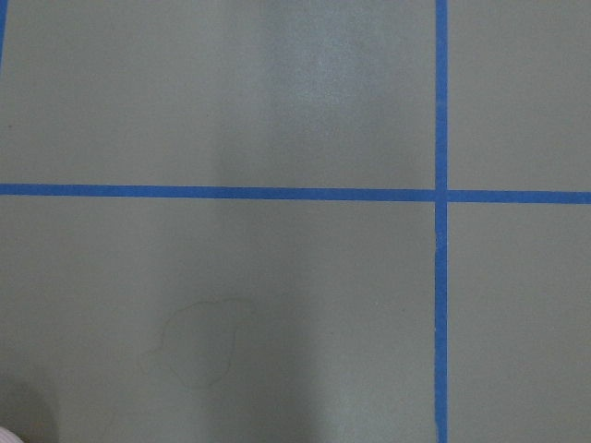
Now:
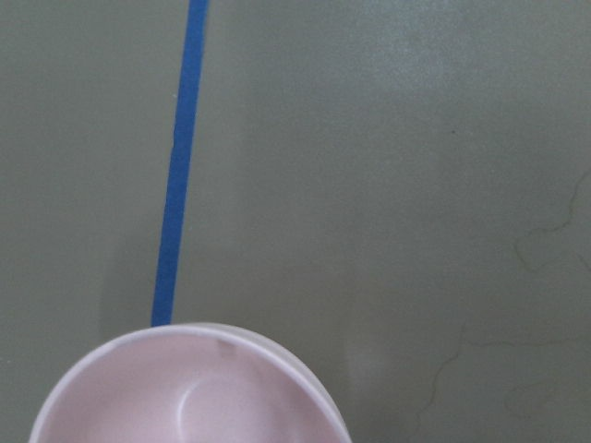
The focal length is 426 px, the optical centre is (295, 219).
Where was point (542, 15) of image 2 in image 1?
[145, 241]
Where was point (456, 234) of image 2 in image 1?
[109, 356]
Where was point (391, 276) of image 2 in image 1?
[78, 381]
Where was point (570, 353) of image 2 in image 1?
[167, 414]
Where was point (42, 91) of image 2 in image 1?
out of view
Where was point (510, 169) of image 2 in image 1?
[133, 319]
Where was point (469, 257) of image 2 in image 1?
[116, 367]
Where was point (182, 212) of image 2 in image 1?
out of view
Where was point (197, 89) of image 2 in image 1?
out of view
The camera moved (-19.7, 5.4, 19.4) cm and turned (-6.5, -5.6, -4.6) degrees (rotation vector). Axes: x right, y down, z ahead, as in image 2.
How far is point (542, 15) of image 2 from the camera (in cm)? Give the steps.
In image 1: (145, 241)
Lens distortion: small
Corrected for the turn = (145, 241) rotated by (6.5, 5.6, 4.6) degrees = (191, 183)
Shift in x = 191 - 542 = -351 px
Pixels from centre = 191 - 295 = -104 px
Depth = (focal length * move right - pixels from centre * move ahead) / shift = (426 * (-19.7) - (-104) * 19.4) / (-351) = (-8392.2 - (-2017.6)) / (-351) = -6374.6 / (-351) = 18.2 cm
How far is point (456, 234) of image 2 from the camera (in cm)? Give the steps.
In image 1: (109, 356)
Lens distortion: small
Corrected for the turn = (109, 356) rotated by (6.5, 5.6, 4.6) degrees = (153, 288)
Shift in x = 153 - 456 = -303 px
Pixels from centre = 153 - 295 = -142 px
Depth = (focal length * move right - pixels from centre * move ahead) / shift = (426 * (-19.7) - (-142) * 19.4) / (-303) = (-8392.2 - (-2754.8)) / (-303) = -5637.4 / (-303) = 18.6 cm
